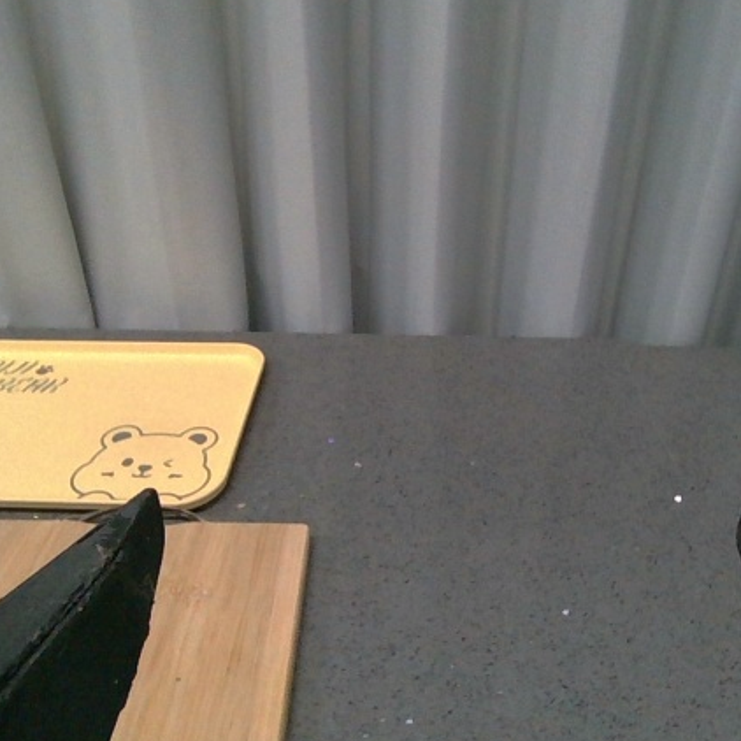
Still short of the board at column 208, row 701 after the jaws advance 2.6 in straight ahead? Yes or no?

Yes.

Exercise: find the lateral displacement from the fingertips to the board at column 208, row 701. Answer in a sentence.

The TCP must translate sideways to align with the board at column 208, row 701, by 9.7 cm to the left.

